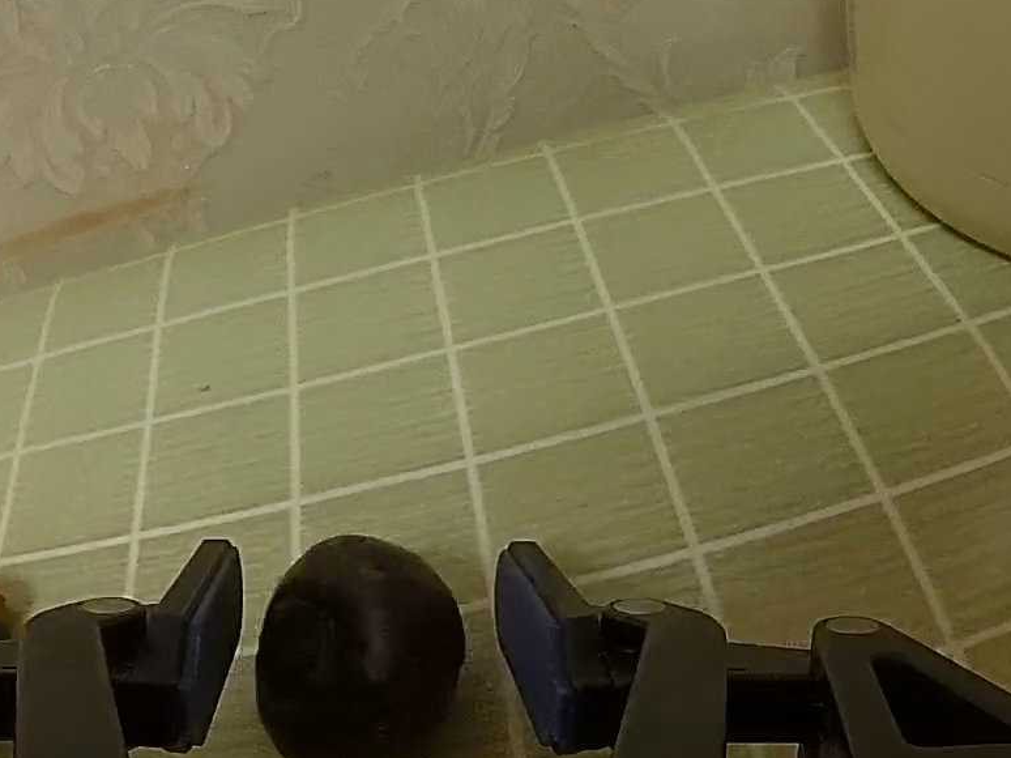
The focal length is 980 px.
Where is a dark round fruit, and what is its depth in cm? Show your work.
Location: (357, 661)
Endpoints: (260, 632), (454, 689)
Size in the image = √((454 − 260)² + (689 − 632)²) = 202 px
Real size ≈ 2.8 cm
Depth = focal length × real size ÷ size in the image = 980 × 2.8 ÷ 202 = 13.6 cm
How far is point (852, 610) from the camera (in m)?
0.148
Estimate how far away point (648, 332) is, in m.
0.211
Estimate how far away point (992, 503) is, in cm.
15.2
